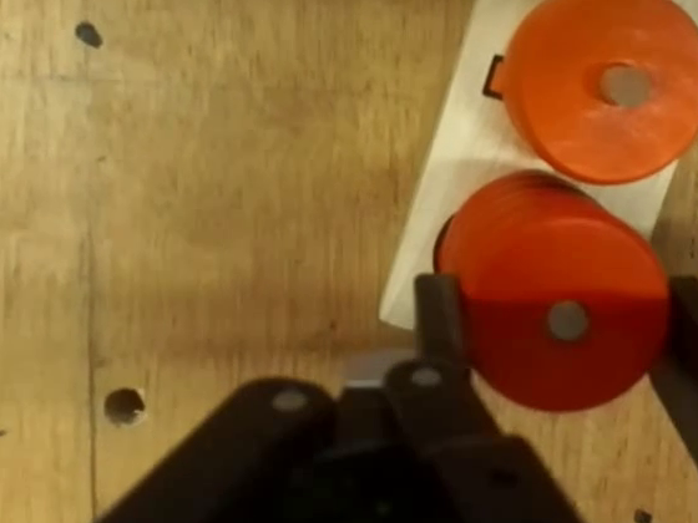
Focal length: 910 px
- Suppose a robot must pull the peg board at (478,151), not push it, so it ends up further off-centre in the image. Which side of the peg board at (478,151) should the gripper hold, right or left?
= right
- If this picture were projected onto a translucent screen, which side would the peg board at (478,151) be on for someone watching from behind it: left or right?
= left
